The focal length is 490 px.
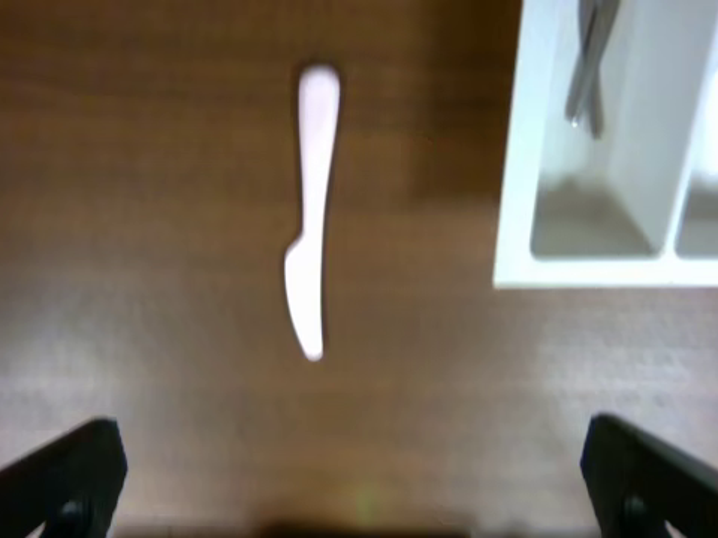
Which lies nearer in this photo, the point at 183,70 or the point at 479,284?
the point at 183,70

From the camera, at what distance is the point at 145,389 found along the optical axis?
0.319m

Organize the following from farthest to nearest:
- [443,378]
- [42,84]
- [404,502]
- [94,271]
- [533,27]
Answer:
1. [404,502]
2. [443,378]
3. [94,271]
4. [42,84]
5. [533,27]

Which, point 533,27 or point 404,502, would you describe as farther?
point 404,502

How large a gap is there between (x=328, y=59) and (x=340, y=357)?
180 millimetres

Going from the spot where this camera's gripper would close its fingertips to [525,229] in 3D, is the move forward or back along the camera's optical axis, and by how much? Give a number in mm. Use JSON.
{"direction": "forward", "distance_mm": 149}

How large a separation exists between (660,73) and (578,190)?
7.1cm

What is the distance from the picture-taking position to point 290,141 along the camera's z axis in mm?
272

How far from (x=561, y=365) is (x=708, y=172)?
5.79 inches

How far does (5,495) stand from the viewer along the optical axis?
6.4 centimetres

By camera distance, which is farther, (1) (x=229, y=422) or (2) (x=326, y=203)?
(1) (x=229, y=422)

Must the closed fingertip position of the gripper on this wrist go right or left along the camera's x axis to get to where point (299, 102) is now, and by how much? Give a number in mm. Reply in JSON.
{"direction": "left", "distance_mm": 31}

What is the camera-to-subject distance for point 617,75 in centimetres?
26.6

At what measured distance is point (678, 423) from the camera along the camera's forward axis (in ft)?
1.131

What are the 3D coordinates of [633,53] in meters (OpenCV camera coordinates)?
(0.147, -0.116, 0.259)

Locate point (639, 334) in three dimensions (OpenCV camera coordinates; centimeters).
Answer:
(18.6, 4.3, 32.1)

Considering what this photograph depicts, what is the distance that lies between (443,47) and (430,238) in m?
0.106

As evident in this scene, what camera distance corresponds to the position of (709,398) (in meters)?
0.339

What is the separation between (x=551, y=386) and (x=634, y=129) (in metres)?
0.171

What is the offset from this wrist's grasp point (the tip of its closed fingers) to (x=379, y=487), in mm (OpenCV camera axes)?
(16, 126, 258)

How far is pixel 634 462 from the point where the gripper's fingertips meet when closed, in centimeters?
4.9

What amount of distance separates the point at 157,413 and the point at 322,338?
12.5 centimetres

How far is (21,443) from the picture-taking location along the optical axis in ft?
1.080

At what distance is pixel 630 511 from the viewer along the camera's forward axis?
82 millimetres

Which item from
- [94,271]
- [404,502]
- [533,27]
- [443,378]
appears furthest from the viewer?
[404,502]

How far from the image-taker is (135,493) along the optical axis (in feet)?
1.136

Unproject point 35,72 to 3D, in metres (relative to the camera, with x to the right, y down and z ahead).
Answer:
(-0.173, -0.105, 0.257)
